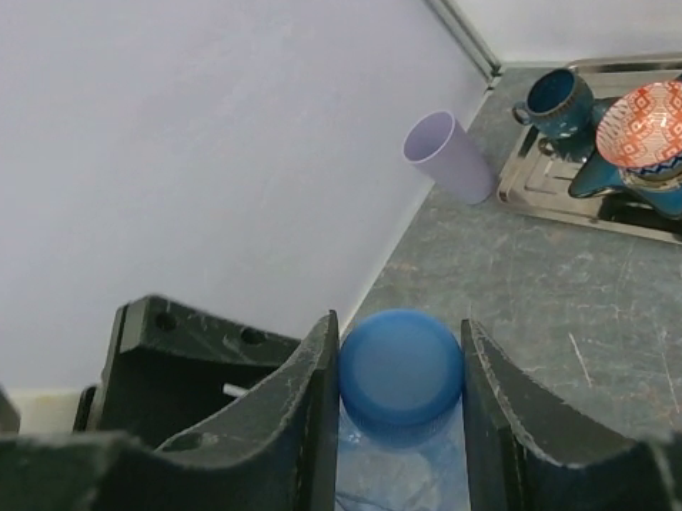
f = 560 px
Prompt: Measuring x from the photo's centre, increasing to the left, is the lilac cup's horizontal error positive or negative? Answer in JSON.
Response: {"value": "negative"}

Prompt: To set a cup down right next to the lilac cup, which side of the image should it go on, left or right? Answer in JSON.
Response: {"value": "right"}

